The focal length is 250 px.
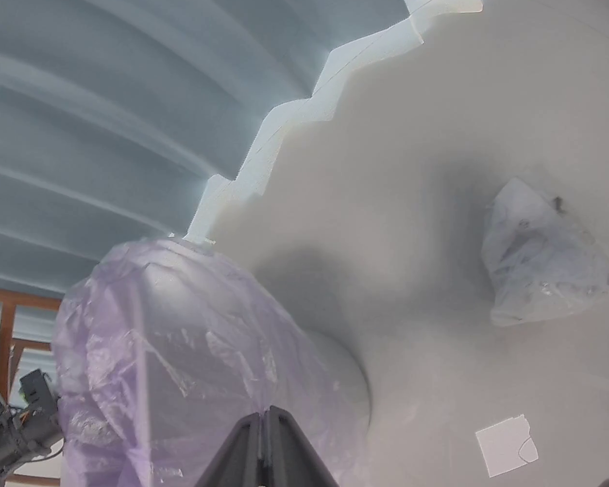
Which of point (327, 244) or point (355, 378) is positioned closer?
point (355, 378)

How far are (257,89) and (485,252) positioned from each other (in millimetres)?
473

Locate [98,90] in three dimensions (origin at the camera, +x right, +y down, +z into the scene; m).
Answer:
(-0.300, -0.252, 0.289)

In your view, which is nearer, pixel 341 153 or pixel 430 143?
pixel 430 143

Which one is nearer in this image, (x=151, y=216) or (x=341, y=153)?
(x=341, y=153)

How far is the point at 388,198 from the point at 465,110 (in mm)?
156

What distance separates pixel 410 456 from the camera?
0.185 metres

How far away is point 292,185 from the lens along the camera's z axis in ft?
1.395

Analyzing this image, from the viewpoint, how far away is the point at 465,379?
0.627 ft

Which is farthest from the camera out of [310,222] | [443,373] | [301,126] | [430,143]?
[301,126]

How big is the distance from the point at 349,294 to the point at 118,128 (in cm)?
51.8

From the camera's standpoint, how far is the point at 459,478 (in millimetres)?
146

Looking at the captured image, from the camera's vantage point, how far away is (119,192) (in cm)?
44.3

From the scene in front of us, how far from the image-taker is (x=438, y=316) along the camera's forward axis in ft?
0.769

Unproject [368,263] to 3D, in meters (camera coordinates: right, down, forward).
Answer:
(0.078, 0.023, 0.306)

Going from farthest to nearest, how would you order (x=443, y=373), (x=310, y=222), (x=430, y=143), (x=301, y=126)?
(x=301, y=126)
(x=310, y=222)
(x=430, y=143)
(x=443, y=373)

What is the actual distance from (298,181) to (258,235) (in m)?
0.112

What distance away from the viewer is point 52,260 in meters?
0.478

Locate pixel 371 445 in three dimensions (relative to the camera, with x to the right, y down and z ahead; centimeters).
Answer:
(7.9, 20.9, 21.4)

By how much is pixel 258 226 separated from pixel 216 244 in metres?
0.137

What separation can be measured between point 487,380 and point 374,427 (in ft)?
0.412

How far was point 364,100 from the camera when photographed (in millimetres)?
403

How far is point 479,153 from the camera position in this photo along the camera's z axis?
0.259m
